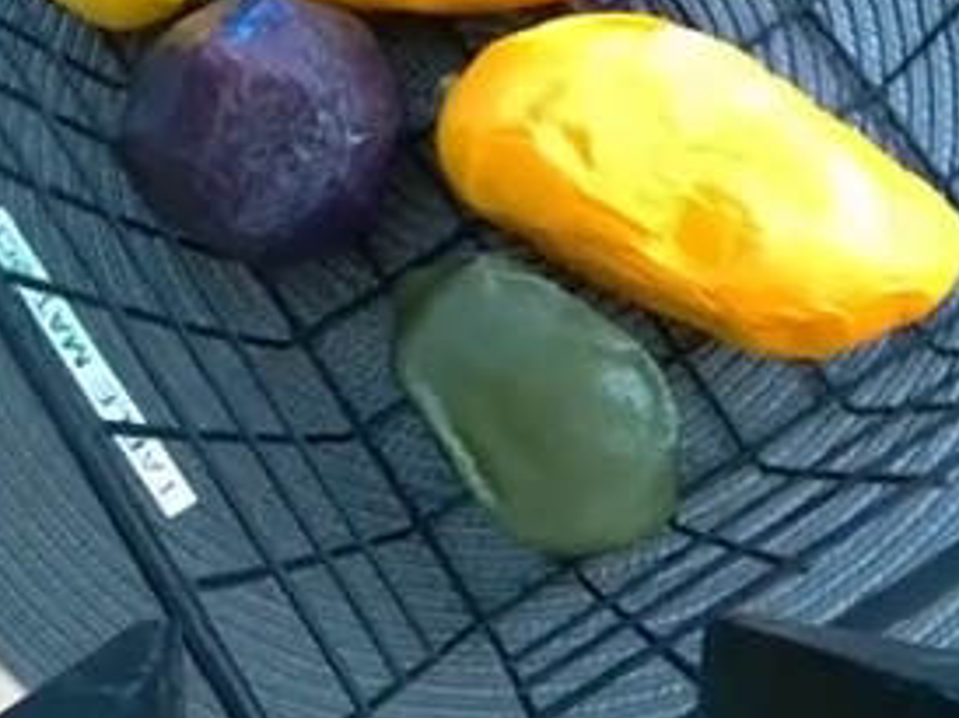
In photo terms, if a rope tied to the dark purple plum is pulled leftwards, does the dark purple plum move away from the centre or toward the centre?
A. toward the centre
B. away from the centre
B.
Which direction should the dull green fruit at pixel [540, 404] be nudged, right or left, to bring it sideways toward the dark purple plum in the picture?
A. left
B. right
A.
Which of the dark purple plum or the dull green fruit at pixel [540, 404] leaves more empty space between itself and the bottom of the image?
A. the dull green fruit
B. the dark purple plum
B.
